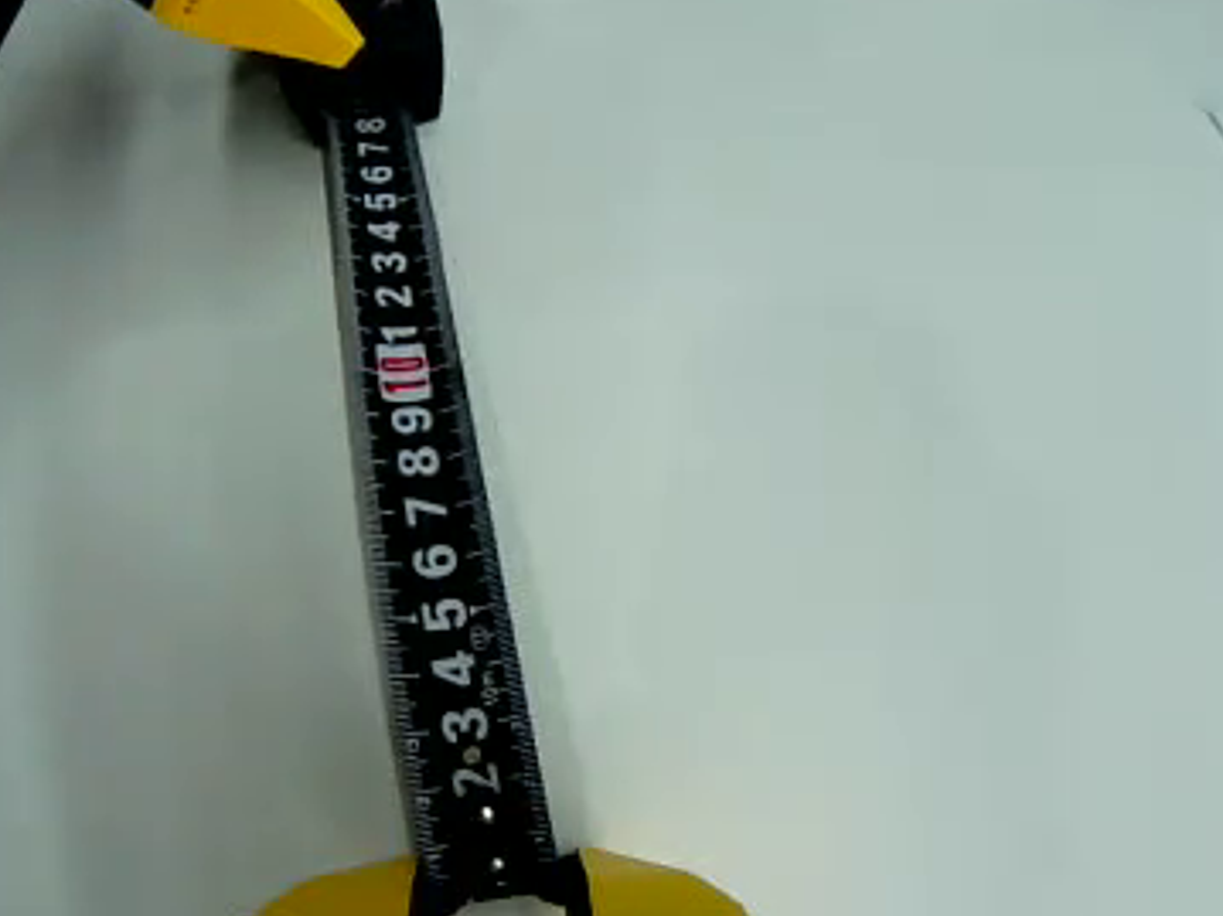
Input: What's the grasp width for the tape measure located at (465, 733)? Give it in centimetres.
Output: ~2.3 centimetres
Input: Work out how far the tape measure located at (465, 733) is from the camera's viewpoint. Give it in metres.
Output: ~0.120 metres
